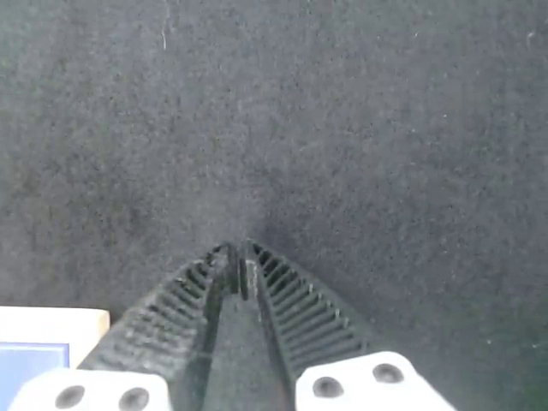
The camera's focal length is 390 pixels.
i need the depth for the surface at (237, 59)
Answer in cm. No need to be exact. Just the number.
14
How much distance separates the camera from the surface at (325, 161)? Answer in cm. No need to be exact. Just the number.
14
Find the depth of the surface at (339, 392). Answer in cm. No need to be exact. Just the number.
8
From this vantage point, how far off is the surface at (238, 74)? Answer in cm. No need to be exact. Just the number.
14
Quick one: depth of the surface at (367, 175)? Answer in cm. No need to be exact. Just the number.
14
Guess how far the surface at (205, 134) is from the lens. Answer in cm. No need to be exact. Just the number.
14
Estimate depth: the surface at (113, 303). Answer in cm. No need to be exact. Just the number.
14
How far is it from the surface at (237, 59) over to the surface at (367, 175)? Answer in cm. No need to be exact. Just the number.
6
